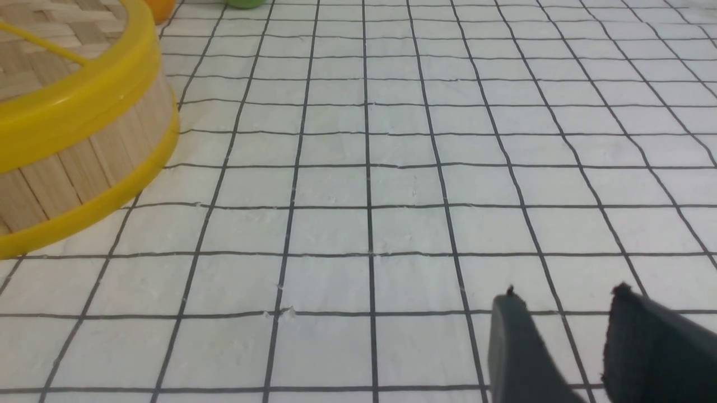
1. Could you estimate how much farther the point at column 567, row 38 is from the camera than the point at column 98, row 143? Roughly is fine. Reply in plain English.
21 centimeters.
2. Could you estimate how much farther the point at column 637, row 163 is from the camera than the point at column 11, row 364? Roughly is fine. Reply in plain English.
11 centimeters.
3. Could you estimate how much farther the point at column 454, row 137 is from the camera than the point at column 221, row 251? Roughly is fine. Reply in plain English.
8 centimeters.
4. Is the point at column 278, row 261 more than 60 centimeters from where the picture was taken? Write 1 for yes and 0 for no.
0
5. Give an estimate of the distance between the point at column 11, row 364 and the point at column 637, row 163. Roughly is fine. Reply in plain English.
approx 39 centimeters
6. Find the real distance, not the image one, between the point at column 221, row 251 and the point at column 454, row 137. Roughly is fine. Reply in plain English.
It comes to 19 centimeters.
